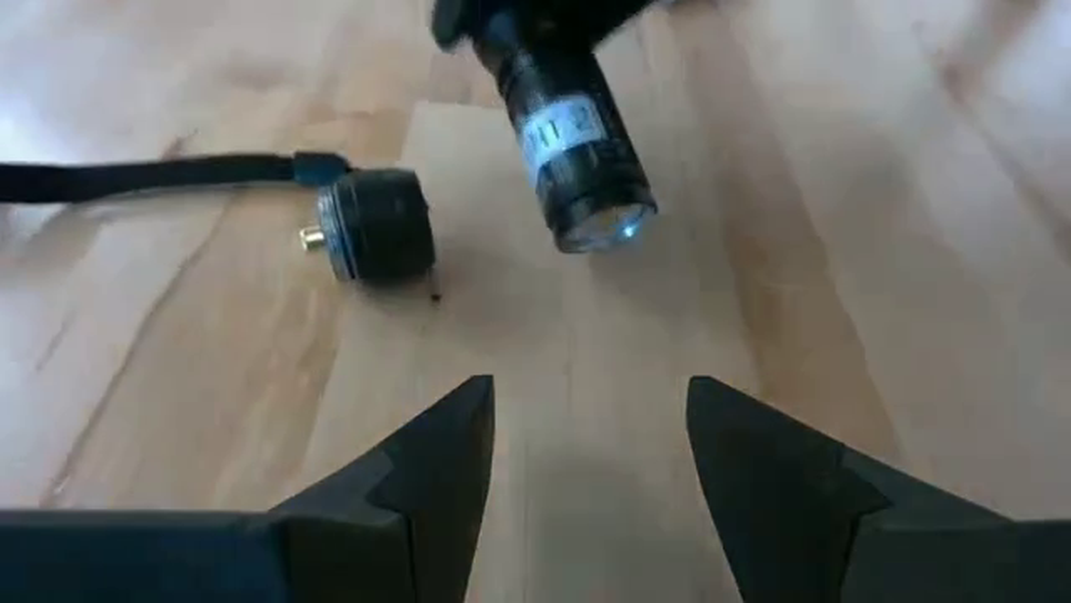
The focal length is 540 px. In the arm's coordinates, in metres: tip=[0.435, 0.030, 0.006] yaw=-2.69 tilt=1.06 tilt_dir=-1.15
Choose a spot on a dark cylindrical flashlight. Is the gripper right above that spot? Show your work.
Dark cylindrical flashlight: at (581, 161)
Where the gripper would land: (579, 443)
Error right in the picture ≈ -0.001 m
Error up in the picture ≈ 0.055 m
Picture right, in the arm's axes = (cos(yaw), sin(yaw)) = (cos(-2.69), sin(-2.69)) = (-0.900, -0.436)
Picture up, in the arm's axes = (-sin(yaw), cos(yaw)) = (0.436, -0.900)
Move = error right × picture right + error up × picture up = -0.001 × (-0.900, -0.436) + 0.055 × (0.436, -0.900) = (0.025, -0.049) m
Target = tip + move = (0.435, 0.030) + (0.025, -0.049) = (0.460, -0.019) m
Distance to move = √(0.025² + (-0.049)²) = 0.055 m
Lined up (within 0.02 m)? 0.055 ≥ 0.02, so no
